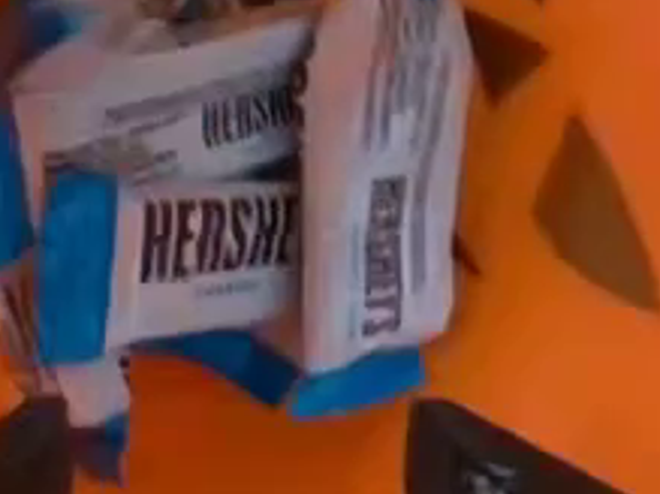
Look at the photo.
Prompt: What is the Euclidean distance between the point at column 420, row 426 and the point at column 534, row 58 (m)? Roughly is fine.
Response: 0.10

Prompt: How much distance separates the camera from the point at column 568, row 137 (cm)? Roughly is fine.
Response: 18

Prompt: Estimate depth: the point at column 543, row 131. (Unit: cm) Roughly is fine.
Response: 18

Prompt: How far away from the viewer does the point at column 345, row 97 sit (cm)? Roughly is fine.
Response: 15

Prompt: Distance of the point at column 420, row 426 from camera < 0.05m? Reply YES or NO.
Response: NO.

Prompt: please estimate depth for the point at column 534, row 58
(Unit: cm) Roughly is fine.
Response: 18

